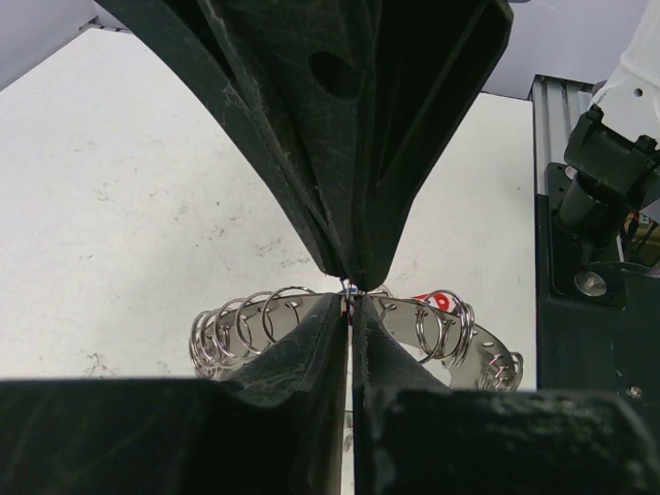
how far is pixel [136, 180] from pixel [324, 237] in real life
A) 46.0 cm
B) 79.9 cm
A) 46.0 cm
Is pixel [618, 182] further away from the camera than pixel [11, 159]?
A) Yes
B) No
B) No
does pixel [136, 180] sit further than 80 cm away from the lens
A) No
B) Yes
A) No
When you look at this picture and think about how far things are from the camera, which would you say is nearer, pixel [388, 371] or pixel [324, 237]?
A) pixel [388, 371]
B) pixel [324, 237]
A) pixel [388, 371]
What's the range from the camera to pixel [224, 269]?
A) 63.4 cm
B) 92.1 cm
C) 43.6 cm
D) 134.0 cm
C) 43.6 cm
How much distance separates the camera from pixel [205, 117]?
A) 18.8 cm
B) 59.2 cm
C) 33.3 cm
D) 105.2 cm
B) 59.2 cm
